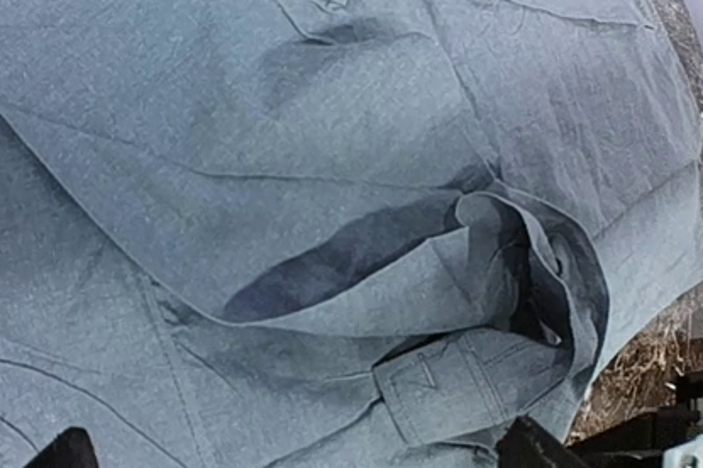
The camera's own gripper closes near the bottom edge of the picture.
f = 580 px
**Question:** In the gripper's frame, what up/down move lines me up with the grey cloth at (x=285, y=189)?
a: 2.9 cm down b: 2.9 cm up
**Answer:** a

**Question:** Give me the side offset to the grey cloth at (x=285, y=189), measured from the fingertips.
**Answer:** 0.4 cm left

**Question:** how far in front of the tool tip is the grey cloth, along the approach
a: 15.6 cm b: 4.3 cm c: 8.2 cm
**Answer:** a

